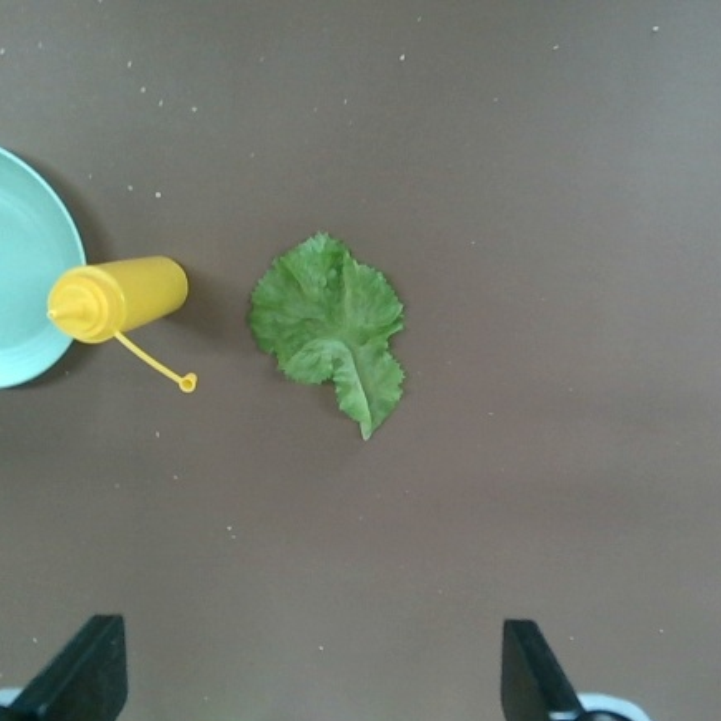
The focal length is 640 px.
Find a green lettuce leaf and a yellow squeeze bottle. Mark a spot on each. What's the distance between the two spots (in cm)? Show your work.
Green lettuce leaf: pixel (327, 310), depth ≈ 52.4 cm
Yellow squeeze bottle: pixel (98, 302), depth ≈ 38.5 cm
Gap across the image ≈ 13.1 cm
Depth gap = 52.4 − 38.5 = 13.9 cm
Total distance = √(gap across the image² + depth gap²) = √(13.1² + 13.9²) = 19.1 cm
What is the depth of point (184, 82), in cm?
48.5
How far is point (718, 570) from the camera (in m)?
0.59
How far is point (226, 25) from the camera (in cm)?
47.4
